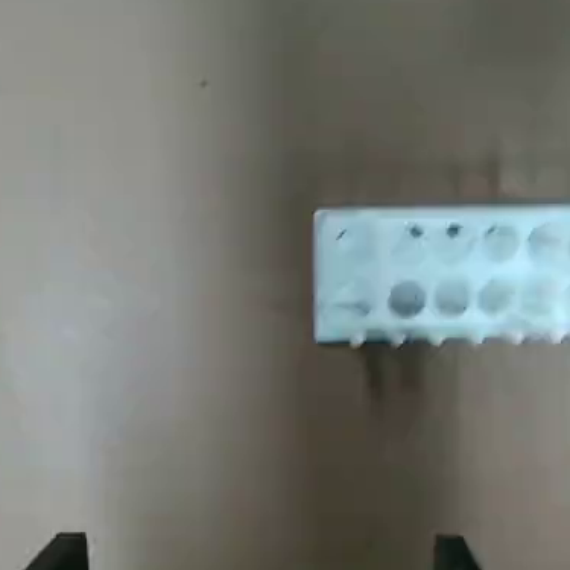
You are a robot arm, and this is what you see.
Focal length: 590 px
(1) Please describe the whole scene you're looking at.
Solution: I'm looking at a plain, brownish-grey surface with soft shadows and a pale patch of light on the left. A whitish block with two rows of round holes sits at the right and runs out of view. The dark tips of my gripper show at the bottom edge.
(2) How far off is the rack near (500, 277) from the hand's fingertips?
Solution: Roughly 26.8 cm
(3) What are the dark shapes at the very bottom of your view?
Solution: The tips of my gripper
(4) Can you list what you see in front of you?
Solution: A pale rack-like block with round holes, a plain surface, two dark gripper tips
